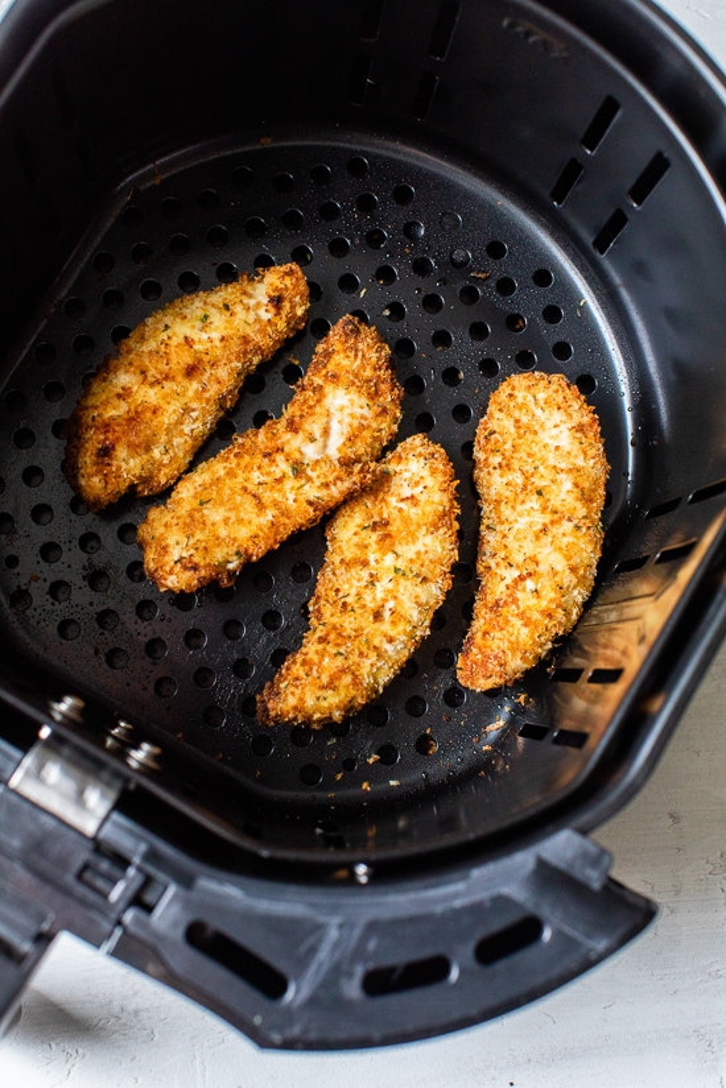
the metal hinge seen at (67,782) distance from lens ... 13 in.
